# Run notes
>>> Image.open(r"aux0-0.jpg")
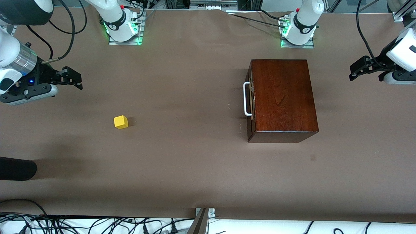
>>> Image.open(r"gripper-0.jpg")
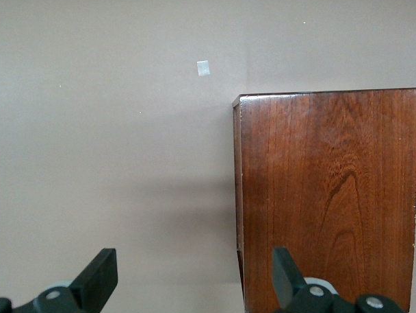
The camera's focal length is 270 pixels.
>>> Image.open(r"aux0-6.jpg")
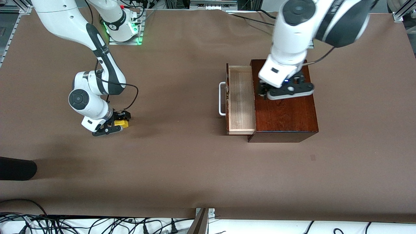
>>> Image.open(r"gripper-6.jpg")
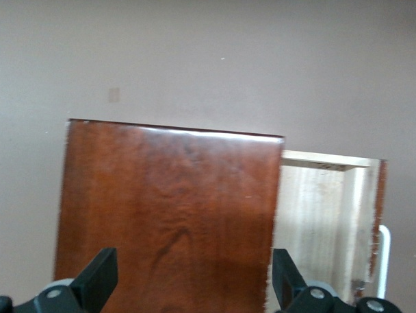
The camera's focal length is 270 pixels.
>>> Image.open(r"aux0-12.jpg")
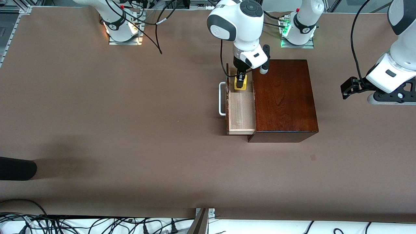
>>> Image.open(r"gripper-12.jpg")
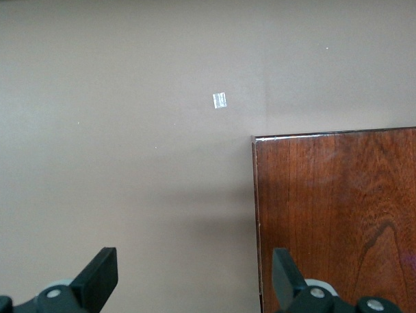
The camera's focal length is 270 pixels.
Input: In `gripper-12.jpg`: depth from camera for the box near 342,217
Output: Somewhere near 0.33 m.
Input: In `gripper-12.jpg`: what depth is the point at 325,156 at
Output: The point at 325,156 sits about 0.32 m away.
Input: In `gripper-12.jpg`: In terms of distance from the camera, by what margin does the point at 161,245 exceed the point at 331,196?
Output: Just about 0.25 m.
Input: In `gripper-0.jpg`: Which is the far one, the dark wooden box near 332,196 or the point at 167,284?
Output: That would be the point at 167,284.
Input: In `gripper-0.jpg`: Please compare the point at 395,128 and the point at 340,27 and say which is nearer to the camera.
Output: The point at 395,128 is nearer the lens.
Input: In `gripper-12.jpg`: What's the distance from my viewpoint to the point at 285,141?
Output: I'd say 0.33 m.
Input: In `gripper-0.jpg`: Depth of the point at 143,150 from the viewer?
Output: About 0.59 m.
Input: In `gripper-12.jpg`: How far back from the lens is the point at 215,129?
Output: Looks like 0.54 m.
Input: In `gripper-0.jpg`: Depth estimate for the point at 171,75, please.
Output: I'd say 0.57 m.
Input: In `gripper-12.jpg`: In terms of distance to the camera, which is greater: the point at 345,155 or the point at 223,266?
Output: It's the point at 223,266.
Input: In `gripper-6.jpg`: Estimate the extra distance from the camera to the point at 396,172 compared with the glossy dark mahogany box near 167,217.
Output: I'd say 0.16 m.
